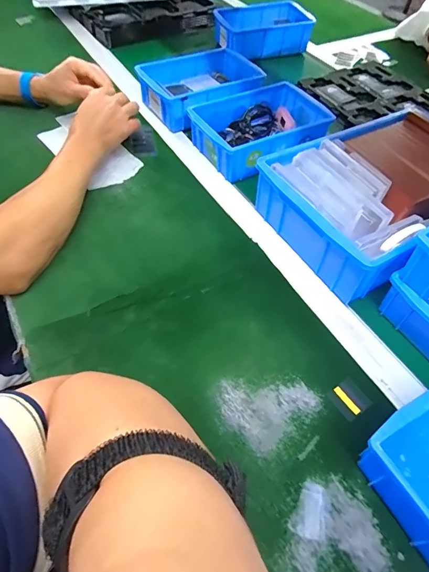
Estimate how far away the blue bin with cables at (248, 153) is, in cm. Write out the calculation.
Opposite edges: (198, 149), (330, 111)
Physical size ≈ 22.2 cm
Size in pixels = √((330 - 198)² + (149 - 111)²) = 137 px
Focal length ≈ 370 px
Depth = focal length · physical size / size in pixels = 370 · 22.2 / 137 = 60.0 cm
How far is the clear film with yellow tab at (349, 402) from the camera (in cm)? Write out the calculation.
Opposite edges: (336, 385), (361, 414)
Physical size ≈ 3.7 cm
Size in pixels = √((361 - 336)² + (414 - 385)²) = 38 px
Depth = focal length · physical size / size in pixels = 370 · 3.7 / 38 = 36.0 cm
